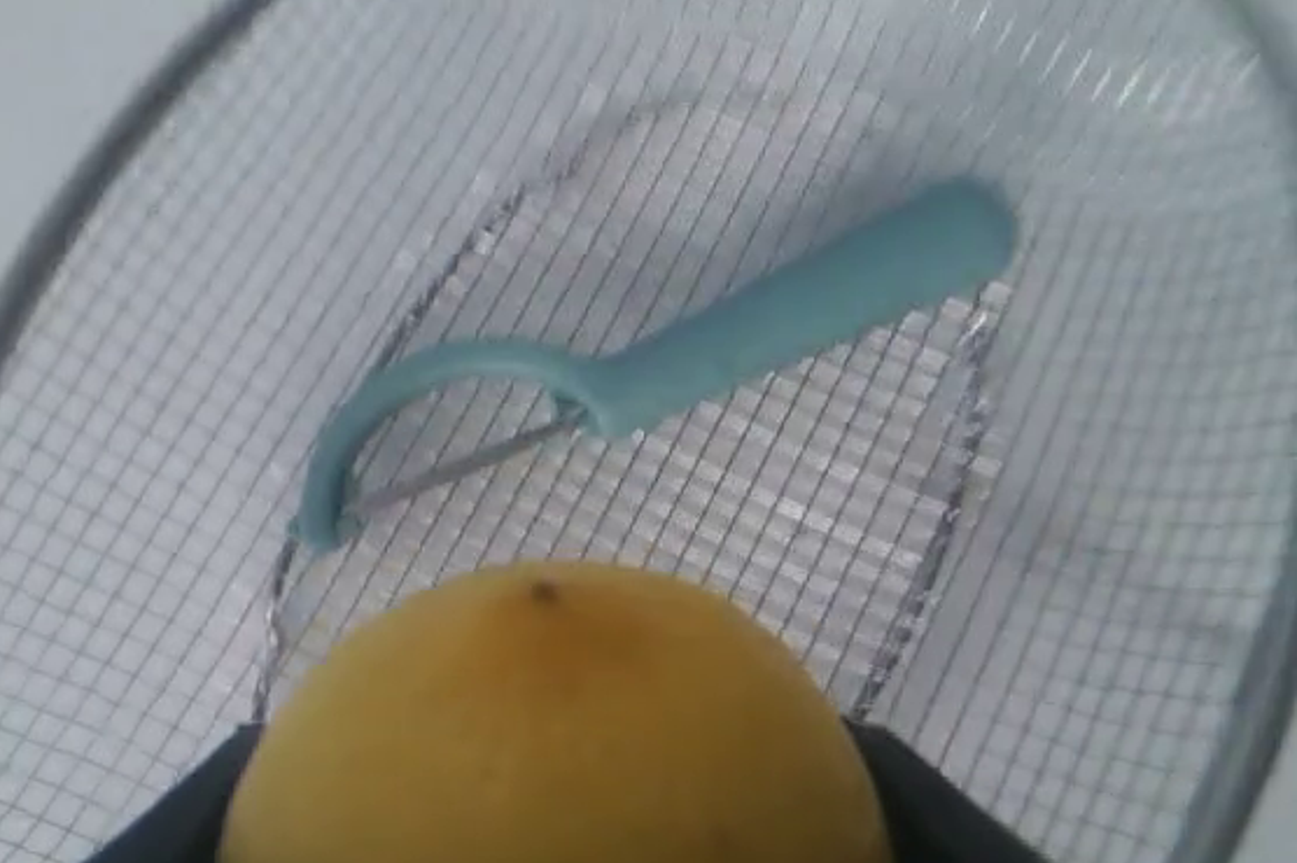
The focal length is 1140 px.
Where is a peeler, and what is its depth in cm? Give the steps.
Pixel: (714, 353)
Opposite edges: (306, 475), (1010, 207)
Size in the image = √((1010 − 306)² + (475 − 207)²) = 753 px
Actual size ≈ 15.5 cm
Distance = focal length × actual size ÷ size in the image = 1140 × 15.5 ÷ 753 = 23.5 cm
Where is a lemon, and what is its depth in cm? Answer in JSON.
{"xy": [556, 836], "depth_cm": 8.0}
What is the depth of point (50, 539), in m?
0.236
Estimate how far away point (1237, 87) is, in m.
0.278
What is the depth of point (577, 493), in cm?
25.8
